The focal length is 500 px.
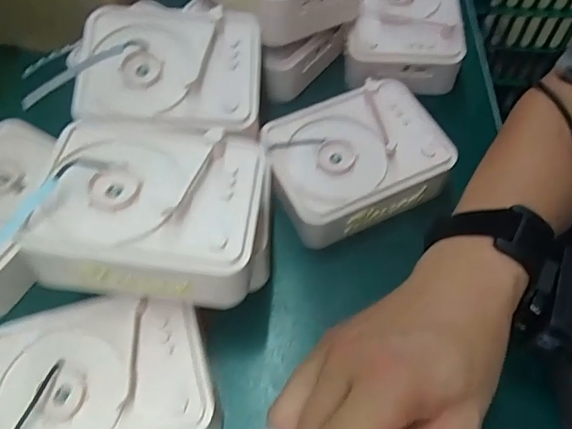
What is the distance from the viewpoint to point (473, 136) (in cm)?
43.1

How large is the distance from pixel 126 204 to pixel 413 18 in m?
0.30

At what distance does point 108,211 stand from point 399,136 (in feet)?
0.70

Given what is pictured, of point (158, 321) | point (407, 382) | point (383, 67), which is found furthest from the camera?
point (383, 67)

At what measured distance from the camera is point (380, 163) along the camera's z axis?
0.35m

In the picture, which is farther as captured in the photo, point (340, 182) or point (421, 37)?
point (421, 37)

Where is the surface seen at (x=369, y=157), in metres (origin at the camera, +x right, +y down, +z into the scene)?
(0.060, -0.041, 0.358)

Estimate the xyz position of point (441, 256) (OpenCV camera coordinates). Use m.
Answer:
(0.086, 0.023, 0.275)

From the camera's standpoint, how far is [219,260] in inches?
10.28

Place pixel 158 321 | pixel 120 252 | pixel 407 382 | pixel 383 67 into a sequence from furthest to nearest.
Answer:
pixel 383 67 → pixel 158 321 → pixel 120 252 → pixel 407 382

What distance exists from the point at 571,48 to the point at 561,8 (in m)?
0.31

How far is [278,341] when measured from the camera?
1.121ft

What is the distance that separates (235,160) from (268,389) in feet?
0.49

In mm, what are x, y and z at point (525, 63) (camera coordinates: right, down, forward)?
(336, -212, 695)

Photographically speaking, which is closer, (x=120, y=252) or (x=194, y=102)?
(x=120, y=252)

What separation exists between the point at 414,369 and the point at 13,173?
0.31 m

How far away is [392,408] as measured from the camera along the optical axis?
20.7 cm

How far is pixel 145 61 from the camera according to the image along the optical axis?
352mm

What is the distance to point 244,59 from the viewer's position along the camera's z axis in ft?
1.17

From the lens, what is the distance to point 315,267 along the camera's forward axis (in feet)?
1.19

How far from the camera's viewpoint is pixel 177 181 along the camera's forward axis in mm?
289

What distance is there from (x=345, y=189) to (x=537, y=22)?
0.44 m

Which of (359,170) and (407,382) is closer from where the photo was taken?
(407,382)
